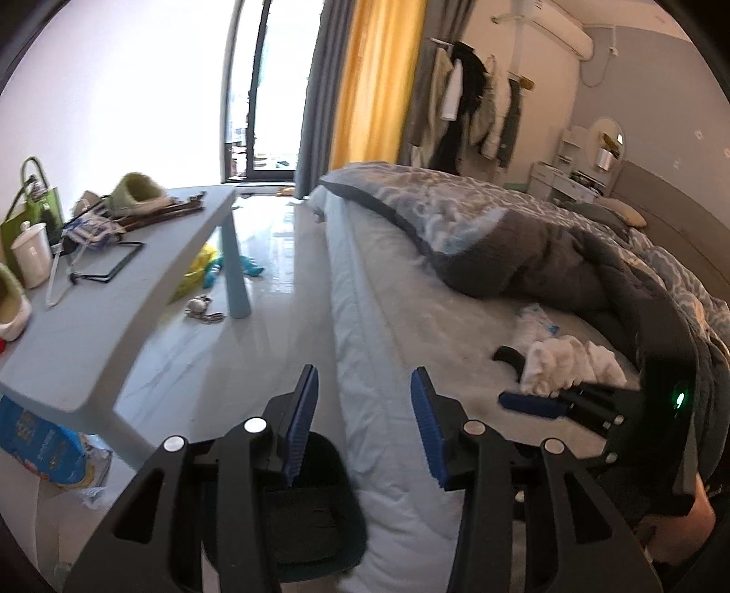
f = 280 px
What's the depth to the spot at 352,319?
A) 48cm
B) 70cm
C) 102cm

A)

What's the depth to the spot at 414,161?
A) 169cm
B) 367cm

A)

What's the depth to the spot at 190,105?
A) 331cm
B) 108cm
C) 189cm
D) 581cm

B)

